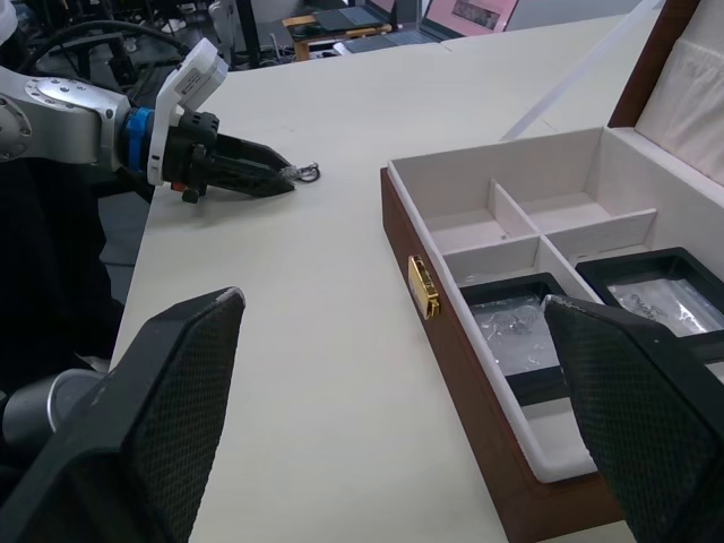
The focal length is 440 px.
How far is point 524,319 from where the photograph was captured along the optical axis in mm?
246

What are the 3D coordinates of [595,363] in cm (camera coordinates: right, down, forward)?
(4.4, 1.8, 8.3)

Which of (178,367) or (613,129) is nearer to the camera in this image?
(178,367)

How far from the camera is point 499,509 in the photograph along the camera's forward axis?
180mm

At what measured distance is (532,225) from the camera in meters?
0.282

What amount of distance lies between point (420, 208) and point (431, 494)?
19.5cm

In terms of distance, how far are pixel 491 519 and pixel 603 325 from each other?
13.9 centimetres

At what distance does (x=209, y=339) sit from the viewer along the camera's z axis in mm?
80

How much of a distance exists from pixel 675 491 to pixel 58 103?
406 mm

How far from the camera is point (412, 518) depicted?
0.608 ft

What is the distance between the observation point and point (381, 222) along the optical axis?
1.144ft

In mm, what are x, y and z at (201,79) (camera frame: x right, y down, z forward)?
(-119, -143, 330)

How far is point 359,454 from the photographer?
20.8 cm

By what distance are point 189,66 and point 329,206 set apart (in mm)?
148

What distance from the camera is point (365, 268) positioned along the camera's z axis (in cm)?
30.7

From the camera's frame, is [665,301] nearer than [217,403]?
No

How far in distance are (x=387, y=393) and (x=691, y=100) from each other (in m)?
0.266

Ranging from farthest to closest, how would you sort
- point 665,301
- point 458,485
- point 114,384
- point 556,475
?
point 665,301 → point 458,485 → point 556,475 → point 114,384

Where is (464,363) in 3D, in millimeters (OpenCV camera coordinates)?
(46, 42, 198)

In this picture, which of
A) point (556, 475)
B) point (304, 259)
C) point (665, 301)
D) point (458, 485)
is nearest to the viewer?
point (556, 475)

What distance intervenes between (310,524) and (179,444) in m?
0.145

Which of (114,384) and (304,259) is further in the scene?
(304,259)

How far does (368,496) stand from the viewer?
19.4cm
